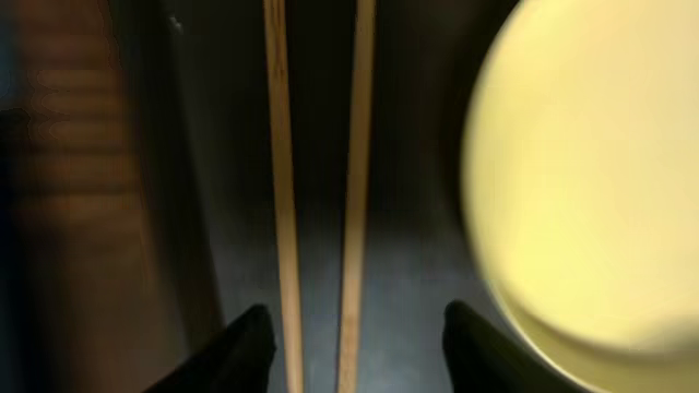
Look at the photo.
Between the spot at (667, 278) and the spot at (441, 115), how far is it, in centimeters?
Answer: 11.7 cm
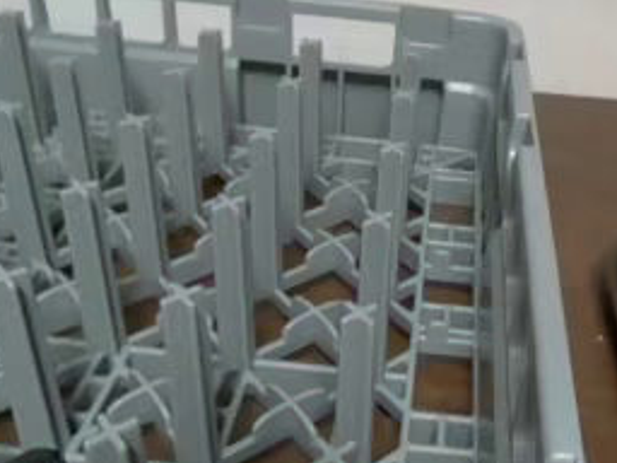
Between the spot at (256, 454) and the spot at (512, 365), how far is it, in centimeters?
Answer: 11.0 cm
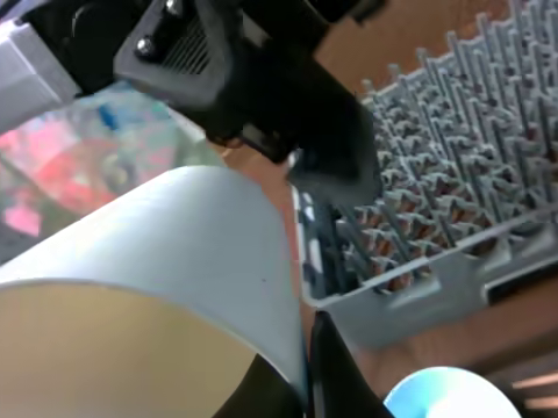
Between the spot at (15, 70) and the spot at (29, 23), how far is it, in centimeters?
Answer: 3.1 cm
